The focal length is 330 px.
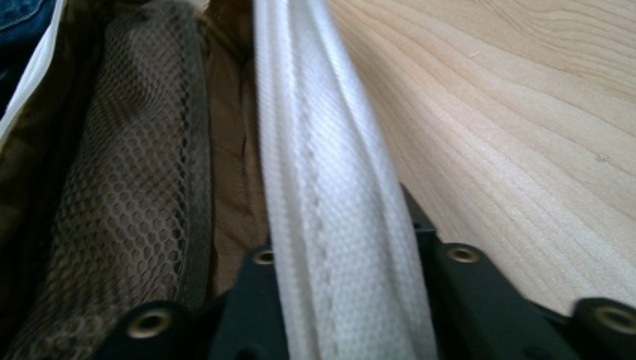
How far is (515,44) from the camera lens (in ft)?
0.559

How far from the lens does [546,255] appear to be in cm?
11.8

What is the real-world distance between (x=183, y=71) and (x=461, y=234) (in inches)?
5.55

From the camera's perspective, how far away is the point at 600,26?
0.160m

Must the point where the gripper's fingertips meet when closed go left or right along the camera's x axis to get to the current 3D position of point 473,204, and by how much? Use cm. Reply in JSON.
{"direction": "right", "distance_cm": 5.6}

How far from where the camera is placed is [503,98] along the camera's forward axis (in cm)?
15.6

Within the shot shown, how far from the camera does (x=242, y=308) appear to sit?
60 millimetres

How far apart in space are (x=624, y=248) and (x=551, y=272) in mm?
25

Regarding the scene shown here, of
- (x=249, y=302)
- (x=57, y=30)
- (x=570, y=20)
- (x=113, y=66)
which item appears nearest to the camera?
(x=249, y=302)

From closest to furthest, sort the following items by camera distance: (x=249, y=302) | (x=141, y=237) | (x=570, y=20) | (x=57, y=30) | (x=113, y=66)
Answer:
(x=249, y=302) < (x=141, y=237) < (x=57, y=30) < (x=113, y=66) < (x=570, y=20)

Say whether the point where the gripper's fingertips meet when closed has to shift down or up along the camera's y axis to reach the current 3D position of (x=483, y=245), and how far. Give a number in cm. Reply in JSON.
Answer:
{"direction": "down", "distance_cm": 1.9}

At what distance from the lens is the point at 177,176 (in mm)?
121

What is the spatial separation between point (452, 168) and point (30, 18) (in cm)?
34.0

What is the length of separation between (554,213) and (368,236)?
0.318 ft

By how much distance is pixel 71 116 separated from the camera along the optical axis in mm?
121

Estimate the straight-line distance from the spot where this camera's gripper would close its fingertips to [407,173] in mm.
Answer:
52

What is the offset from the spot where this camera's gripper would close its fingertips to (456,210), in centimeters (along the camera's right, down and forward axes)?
(4.9, 0.6, 2.4)

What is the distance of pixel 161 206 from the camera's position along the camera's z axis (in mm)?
111

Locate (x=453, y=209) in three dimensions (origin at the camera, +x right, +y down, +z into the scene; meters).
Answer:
(0.057, 0.012, 0.137)

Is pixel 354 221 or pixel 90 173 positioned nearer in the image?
pixel 354 221

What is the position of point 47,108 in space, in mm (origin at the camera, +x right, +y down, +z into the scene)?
(-88, -23, 106)

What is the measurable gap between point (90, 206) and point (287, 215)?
0.242 ft

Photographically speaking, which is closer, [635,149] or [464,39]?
[635,149]

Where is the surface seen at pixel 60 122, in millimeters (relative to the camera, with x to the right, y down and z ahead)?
(-92, -20, 115)

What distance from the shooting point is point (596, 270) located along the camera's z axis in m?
0.111

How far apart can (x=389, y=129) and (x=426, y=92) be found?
0.098ft

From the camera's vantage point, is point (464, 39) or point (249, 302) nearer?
point (249, 302)
